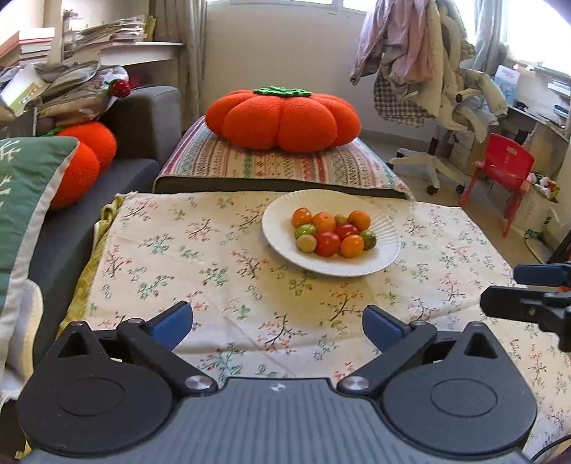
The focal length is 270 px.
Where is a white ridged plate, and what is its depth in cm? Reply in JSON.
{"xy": [278, 229], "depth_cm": 39.3}
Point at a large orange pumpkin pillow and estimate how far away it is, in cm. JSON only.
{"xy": [292, 120], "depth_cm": 47.6}
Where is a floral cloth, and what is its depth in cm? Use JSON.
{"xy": [268, 318], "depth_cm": 30.8}
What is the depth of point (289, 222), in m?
0.420
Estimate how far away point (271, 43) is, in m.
1.549
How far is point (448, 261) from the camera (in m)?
0.412
